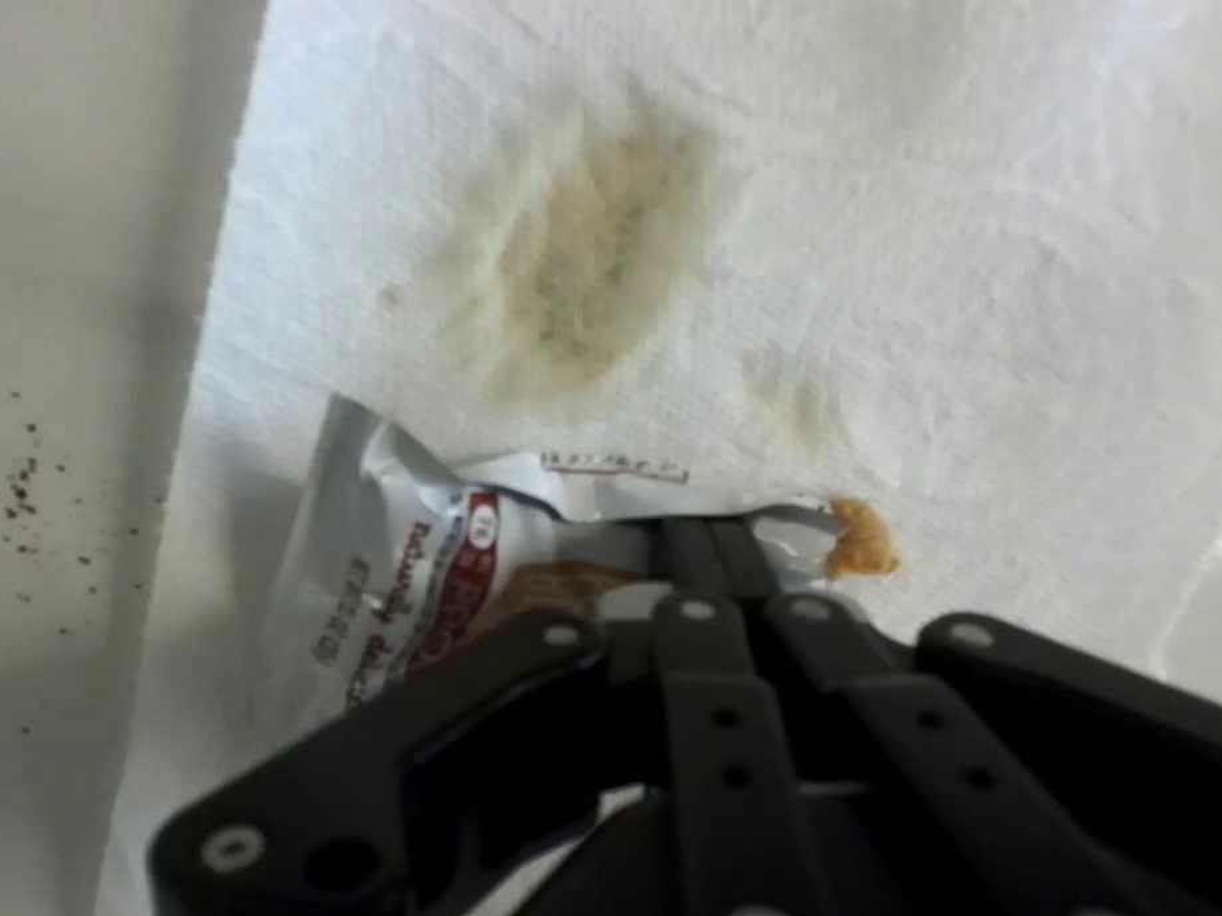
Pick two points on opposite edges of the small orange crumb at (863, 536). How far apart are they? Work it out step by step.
True size ≈ 1.3 cm
Edges: (863, 501), (863, 576)
Apparent size = 576 − 501 = 75 px
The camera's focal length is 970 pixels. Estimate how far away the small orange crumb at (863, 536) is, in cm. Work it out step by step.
Depth = focal length × true size / apparent size = 970 × 1.3 / 75 = 16.8 cm
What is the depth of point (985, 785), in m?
0.087
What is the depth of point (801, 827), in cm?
8.0
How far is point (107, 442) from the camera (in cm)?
15.9
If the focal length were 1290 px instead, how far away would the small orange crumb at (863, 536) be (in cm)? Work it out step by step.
Depth = focal length × true size / apparent size = 1290 × 1.3 / 75 = 22.4 cm
